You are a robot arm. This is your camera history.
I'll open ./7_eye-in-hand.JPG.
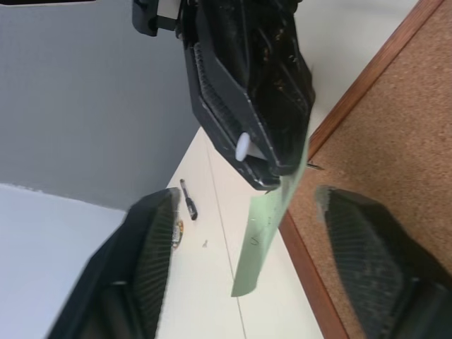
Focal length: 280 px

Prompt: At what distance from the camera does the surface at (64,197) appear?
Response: 86.5 centimetres

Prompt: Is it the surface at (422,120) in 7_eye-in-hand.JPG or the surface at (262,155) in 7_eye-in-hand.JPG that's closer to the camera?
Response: the surface at (262,155) in 7_eye-in-hand.JPG

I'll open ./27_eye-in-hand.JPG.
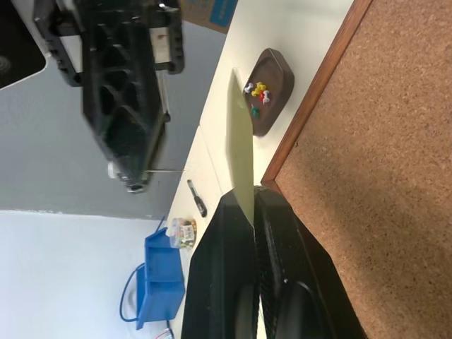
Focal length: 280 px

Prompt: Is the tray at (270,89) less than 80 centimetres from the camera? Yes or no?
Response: yes

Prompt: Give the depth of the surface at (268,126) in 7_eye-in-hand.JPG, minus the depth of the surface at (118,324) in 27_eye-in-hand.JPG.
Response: -61.0 centimetres

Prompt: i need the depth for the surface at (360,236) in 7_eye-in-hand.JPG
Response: 7.5 centimetres

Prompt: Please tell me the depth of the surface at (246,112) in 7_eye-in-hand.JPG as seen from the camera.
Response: 7.8 centimetres

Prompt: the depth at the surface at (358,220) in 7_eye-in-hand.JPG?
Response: 7.6 centimetres

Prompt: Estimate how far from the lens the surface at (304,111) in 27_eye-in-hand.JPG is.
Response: 25.7 centimetres

